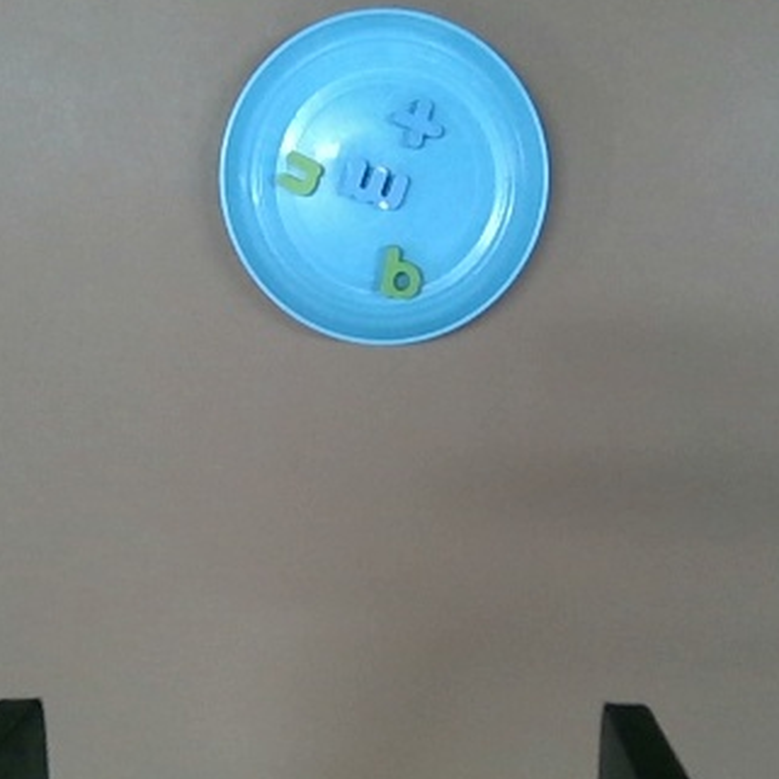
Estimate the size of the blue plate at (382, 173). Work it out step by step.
Actual span ≈ 19.9 cm
Opposite edges: (384, 10), (384, 343)
Span in the image = 343 - 10 = 333 px
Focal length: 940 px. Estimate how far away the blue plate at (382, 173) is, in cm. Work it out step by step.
Depth = focal length * actual span / span in the image = 940 * 19.9 / 333 = 56.2 cm
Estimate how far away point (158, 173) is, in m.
0.596
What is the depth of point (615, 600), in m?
0.653
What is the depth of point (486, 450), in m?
0.631
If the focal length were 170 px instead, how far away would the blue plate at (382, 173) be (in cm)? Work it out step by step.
Depth = focal length * actual span / span in the image = 170 * 19.9 / 333 = 10.2 cm
